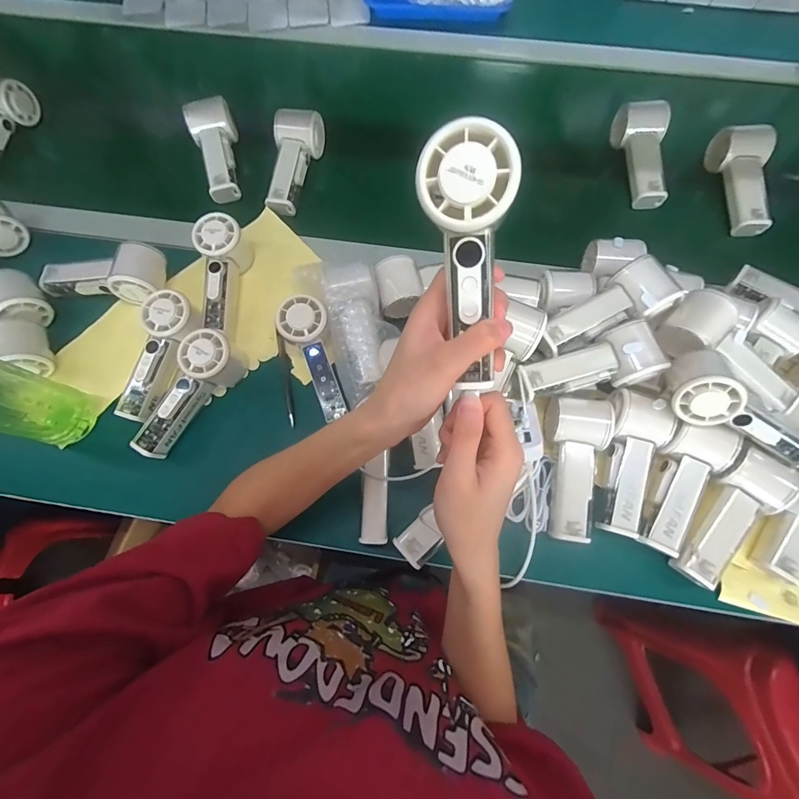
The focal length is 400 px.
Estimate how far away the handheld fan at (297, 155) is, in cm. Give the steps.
Edge pixels: (302, 109), (289, 217)
Actual span ≈ 15.4 cm
Apparent span = √((302 - 289)² + (217 - 109)²) = 109 px
Distance = focal length × actual span / apparent span = 400 × 15.4 / 109 = 56.5 cm
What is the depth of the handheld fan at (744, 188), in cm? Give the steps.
Edge pixels: (741, 125), (735, 236)
Actual span ≈ 15.0 cm
Apparent span = √((741 - 735)² + (236 - 125)²) = 111 px
Distance = focal length × actual span / apparent span = 400 × 15.0 / 111 = 54.1 cm
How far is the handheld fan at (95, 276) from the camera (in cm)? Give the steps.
Edge pixels: (44, 266), (166, 279)
Actual span ≈ 15.4 cm
Apparent span = √((166 - 44)² + (279 - 266)²) = 123 px
Distance = focal length × actual span / apparent span = 400 × 15.4 / 123 = 50.1 cm
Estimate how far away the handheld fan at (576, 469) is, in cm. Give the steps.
Edge pixels: (582, 398), (568, 541)
Actual span ≈ 15.2 cm
Apparent span = √((582 - 568)² + (541 - 398)²) = 144 px
Distance = focal length × actual span / apparent span = 400 × 15.2 / 144 = 42.2 cm
